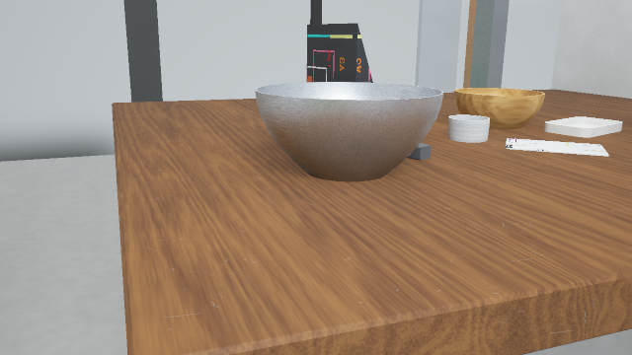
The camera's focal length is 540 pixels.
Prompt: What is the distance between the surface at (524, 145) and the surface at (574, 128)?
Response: 93 mm

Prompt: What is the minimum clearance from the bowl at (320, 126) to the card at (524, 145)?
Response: 123 mm

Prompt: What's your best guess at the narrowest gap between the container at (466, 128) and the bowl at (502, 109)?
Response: 40 mm

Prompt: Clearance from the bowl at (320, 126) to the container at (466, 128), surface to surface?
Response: 110 mm

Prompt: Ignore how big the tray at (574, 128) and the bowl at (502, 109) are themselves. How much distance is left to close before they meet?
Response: 14 mm

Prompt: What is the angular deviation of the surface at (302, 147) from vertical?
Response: 34 degrees

